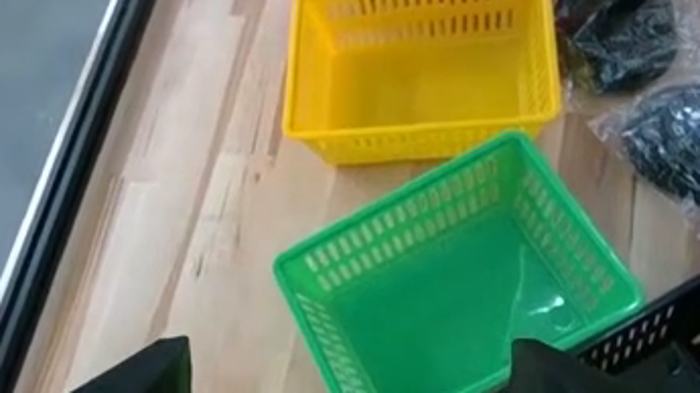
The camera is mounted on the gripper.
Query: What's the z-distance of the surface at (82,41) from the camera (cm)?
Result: 171.9
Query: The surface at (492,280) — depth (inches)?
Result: 15.0
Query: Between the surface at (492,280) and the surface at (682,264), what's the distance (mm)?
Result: 100
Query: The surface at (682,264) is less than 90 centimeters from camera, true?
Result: Yes
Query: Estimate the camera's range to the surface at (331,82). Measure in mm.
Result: 454
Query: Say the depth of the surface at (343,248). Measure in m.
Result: 0.368
